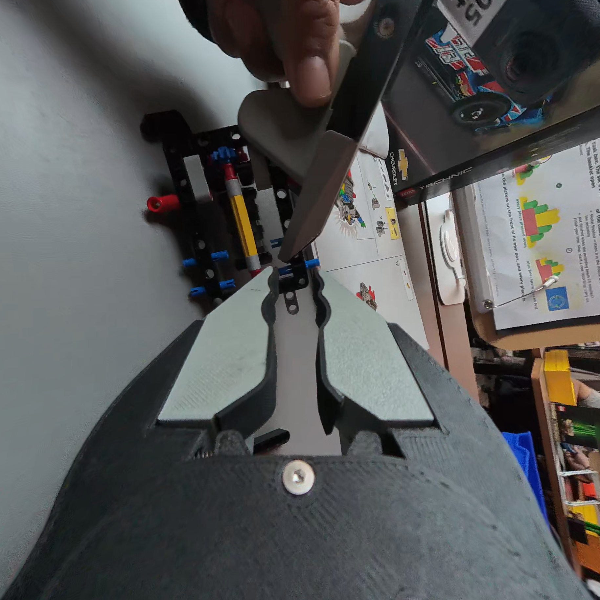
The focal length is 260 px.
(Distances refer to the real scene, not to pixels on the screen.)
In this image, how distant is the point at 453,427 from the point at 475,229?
0.389 metres

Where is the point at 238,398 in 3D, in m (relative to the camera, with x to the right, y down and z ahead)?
(-0.016, 0.025, 0.068)

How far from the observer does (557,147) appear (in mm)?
280

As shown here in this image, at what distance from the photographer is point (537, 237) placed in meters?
0.365

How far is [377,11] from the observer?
93 mm

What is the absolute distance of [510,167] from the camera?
312 millimetres

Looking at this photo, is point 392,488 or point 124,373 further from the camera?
point 124,373

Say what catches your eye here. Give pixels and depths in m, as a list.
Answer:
- booklet [363,219]: 0.288 m

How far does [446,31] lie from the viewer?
1.013ft

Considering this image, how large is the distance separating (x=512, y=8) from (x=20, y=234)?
23.5 centimetres

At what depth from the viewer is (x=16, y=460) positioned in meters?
0.095

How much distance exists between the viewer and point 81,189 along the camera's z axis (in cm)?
11.7

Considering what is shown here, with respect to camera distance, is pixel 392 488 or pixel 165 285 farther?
pixel 165 285

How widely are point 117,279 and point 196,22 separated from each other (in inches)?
5.44

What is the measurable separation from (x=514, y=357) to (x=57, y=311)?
104.68 inches

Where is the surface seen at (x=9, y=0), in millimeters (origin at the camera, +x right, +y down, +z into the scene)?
(-122, -125, 107)

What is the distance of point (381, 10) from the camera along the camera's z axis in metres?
0.093

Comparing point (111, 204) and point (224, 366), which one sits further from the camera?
point (111, 204)
